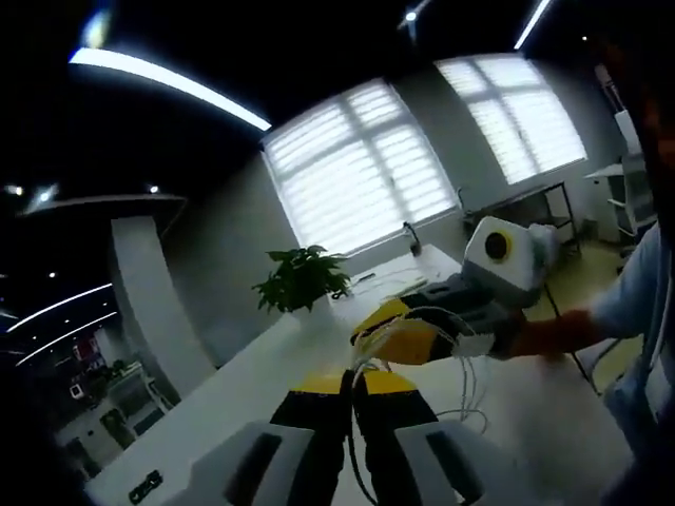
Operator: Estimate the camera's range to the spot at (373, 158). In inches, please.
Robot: 88.0
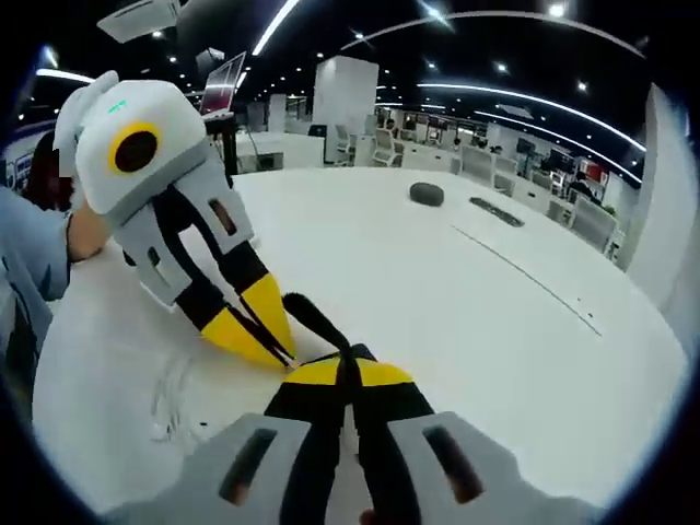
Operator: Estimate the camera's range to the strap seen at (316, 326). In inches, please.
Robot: 5.2
